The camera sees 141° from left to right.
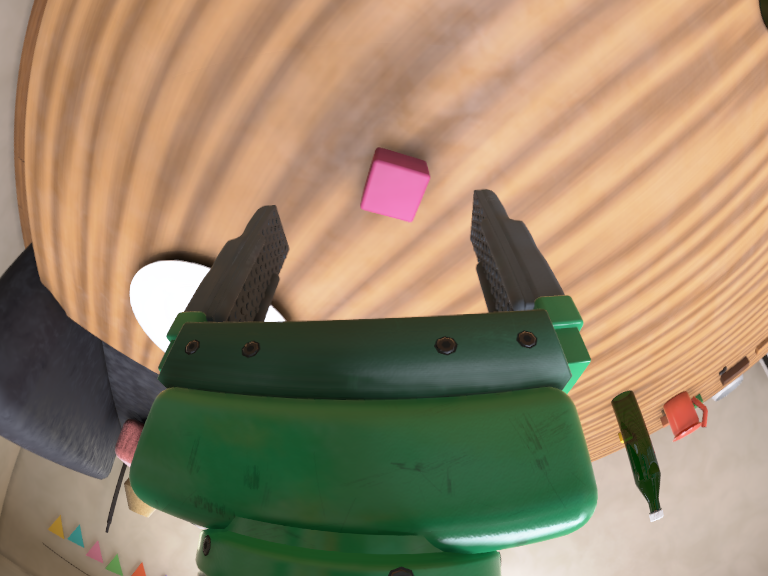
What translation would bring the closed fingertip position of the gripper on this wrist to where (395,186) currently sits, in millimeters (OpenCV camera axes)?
(13, -38, 63)

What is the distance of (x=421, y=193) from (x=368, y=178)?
39 millimetres

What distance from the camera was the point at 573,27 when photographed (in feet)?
0.47

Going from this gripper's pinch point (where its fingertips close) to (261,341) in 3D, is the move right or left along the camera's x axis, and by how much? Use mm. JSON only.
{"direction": "left", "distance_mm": 24}

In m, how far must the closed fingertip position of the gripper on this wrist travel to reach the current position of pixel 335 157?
0.11

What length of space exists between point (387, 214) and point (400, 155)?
0.05m

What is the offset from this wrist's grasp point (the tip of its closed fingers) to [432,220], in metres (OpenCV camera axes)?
(0.047, -0.026, 0.119)

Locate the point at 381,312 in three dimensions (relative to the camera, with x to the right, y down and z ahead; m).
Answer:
(-0.003, 0.028, 0.352)

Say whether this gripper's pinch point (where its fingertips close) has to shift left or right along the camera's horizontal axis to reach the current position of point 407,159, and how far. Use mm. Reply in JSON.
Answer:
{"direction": "right", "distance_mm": 22}

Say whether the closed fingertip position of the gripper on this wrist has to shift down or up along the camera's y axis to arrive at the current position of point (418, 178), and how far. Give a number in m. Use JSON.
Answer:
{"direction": "up", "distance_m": 0.043}

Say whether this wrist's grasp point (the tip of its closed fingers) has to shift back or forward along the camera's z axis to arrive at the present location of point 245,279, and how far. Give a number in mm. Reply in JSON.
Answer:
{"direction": "back", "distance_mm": 42}

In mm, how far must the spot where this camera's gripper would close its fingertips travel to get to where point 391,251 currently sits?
144

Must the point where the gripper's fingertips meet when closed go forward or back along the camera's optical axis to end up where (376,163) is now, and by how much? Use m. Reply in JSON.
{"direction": "forward", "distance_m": 0.052}

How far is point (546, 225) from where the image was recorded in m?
0.27

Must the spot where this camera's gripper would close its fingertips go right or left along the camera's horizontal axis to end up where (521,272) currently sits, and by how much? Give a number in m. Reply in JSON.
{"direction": "right", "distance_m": 0.048}

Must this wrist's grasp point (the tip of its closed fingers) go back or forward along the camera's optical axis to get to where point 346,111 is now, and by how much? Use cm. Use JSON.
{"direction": "forward", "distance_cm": 5.6}

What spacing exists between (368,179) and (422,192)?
40mm

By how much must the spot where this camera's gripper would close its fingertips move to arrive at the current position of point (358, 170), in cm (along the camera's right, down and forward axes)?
(-1.6, -6.1, 8.9)

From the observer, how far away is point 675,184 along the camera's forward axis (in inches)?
8.42

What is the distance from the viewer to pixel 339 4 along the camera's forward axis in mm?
149
